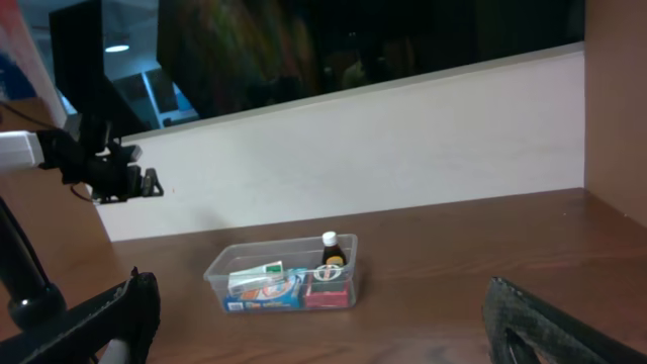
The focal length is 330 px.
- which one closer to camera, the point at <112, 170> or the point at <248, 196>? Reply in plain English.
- I'd say the point at <112, 170>.
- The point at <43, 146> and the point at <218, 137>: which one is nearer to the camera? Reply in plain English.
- The point at <43, 146> is closer to the camera.
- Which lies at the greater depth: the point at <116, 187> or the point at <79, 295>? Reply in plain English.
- The point at <79, 295> lies farther out.
